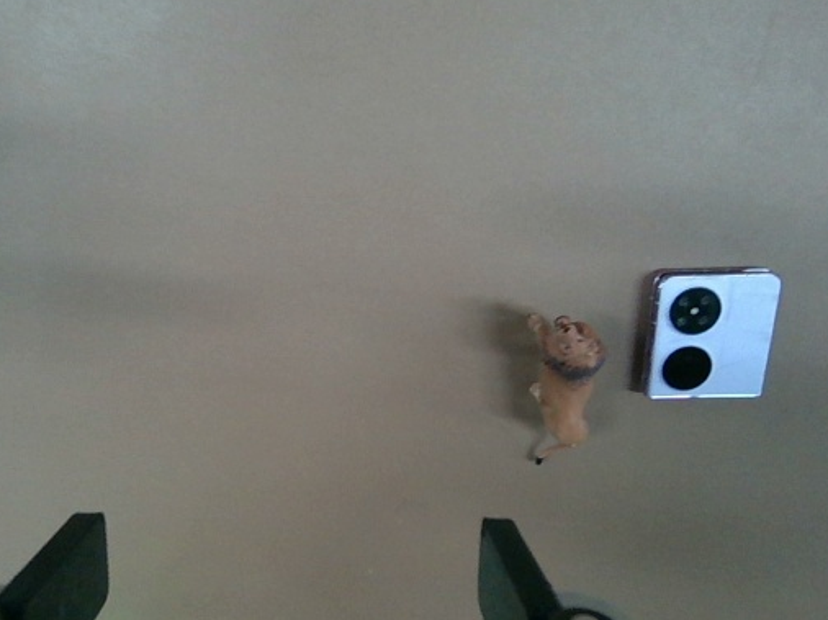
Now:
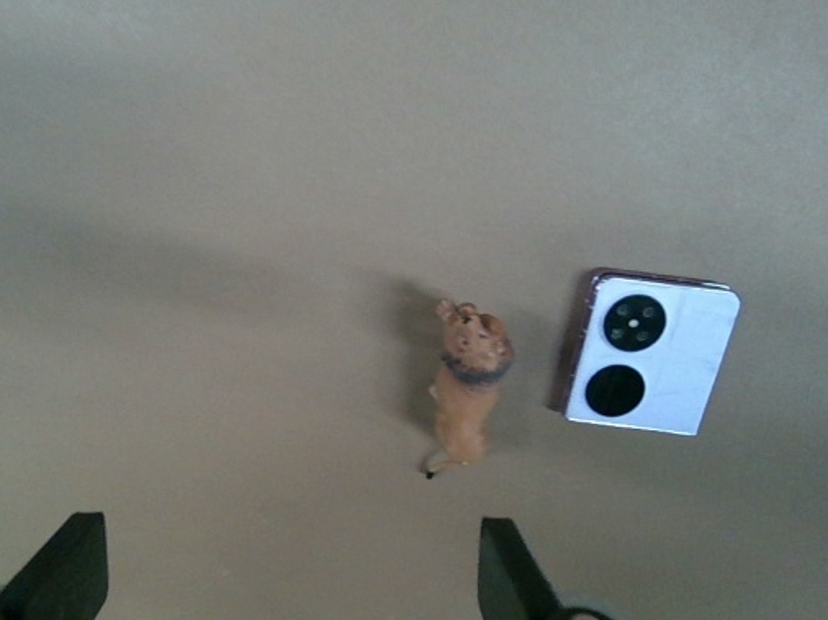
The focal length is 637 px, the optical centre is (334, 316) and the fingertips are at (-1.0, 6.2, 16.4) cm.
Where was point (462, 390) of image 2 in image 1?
[566, 386]
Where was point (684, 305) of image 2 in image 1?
[734, 290]
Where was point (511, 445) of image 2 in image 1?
[605, 426]
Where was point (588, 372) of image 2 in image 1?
[662, 356]
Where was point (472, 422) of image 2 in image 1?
[576, 411]
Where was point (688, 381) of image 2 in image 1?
[747, 352]
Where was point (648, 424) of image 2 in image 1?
[719, 392]
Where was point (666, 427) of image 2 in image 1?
[735, 393]
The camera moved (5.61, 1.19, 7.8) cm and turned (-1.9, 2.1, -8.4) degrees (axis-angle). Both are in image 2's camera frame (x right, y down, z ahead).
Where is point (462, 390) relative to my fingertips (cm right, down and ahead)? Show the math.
Match in image 1: (566, 386)
Lens distortion: small
Corrected for the turn = (566, 386) rotated by (1.9, -2.1, 8.4) degrees = (528, 395)
Disparity in x = 528 − 462 = 66 px
Pixels from centre = 528 − 334 = 194 px
Depth = (focal length × move right − pixels from centre × move ahead) / disparity = (637 × 5.61 − 194 × 7.8) / 66 = (3573.57 − 1513.2) / 66 = 2060.37 / 66 = 31.2 cm
Right of the camera = (x − centre x) × depth / focal length = (462 − 334) × 31.2 / 637 = 6.3 cm
Down from the camera = (y − centre y) × depth / focal length = (390 − 316) × 31.2 / 637 = 3.6 cm
From the fingertips = (right, down, depth) − fingertips = (6.3, 3.6, 31.2) − (-1.0, 6.2, 16.4) = (7.3, -2.6, 14.8) cm
If I closed now, would that point be between the fingertips? no
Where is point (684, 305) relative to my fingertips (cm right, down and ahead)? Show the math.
Match in image 1: (734, 290)
Lens distortion: small
Corrected for the turn = (734, 290) rotated by (1.9, -2.1, 8.4) degrees = (703, 326)
Disparity in y = 326 − 305 = 21 px
Pixels from centre = 326 − 316 = 10 px
Depth = (focal length × move down − pixels from centre × move ahead) / disparity = (637 × 1.19 − 10 × 7.8) / 21 = (758.03 − 78) / 21 = 680.03 / 21 = 32.4 cm
Right of the camera ≈ 18.0 cm
Down from the camera ≈ -0.6 cm
From the fingertips = (right, down, depth) − fingertips = (18.0, -0.6, 32.4) − (-1.0, 6.2, 16.4) = (19.0, -6.8, 16.0) cm
If I closed now, would that point be between the fingertips? no
